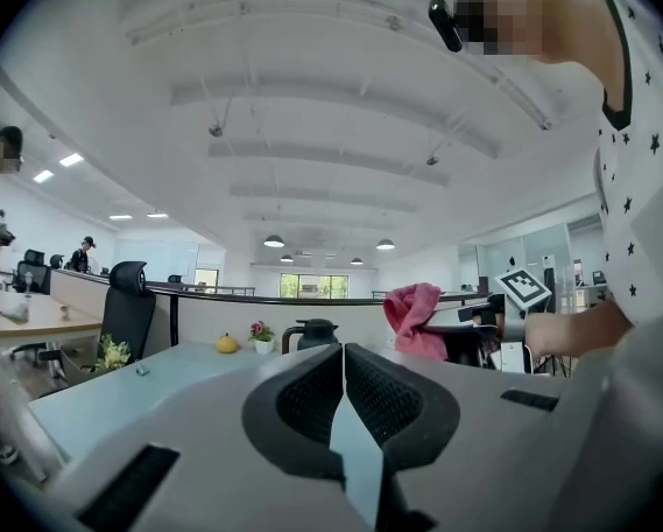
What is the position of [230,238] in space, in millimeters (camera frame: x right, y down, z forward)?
(-2963, -778, 4731)

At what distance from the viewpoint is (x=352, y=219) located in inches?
222.49

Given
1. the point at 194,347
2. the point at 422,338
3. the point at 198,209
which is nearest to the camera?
the point at 422,338

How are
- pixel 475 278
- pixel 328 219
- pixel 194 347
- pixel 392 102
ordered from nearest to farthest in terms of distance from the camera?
pixel 194 347
pixel 392 102
pixel 475 278
pixel 328 219

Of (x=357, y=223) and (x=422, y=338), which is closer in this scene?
(x=422, y=338)

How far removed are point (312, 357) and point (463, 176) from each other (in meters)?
4.966

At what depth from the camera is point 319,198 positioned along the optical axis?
457.9 centimetres

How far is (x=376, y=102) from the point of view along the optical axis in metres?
1.876

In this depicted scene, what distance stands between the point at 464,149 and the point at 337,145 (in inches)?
98.32

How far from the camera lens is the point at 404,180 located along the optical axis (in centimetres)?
369.8

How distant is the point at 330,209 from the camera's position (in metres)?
5.141

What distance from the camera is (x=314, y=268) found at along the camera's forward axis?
245.64 inches

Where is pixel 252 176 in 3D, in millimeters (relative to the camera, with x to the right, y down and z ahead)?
(-1952, -2157, 3815)

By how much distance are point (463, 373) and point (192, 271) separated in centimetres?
585.4

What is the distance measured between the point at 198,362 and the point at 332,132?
137.44 inches

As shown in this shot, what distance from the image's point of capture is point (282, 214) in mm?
5277

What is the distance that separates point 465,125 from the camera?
1.939 m

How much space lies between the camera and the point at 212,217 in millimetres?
3699

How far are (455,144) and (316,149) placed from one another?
2690mm

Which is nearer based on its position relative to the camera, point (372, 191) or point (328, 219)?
point (372, 191)

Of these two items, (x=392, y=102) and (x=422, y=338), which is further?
(x=392, y=102)

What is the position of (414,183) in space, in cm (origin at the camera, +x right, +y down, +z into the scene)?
(201.7, -201.0, 378.9)

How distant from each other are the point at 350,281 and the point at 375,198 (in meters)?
2.953
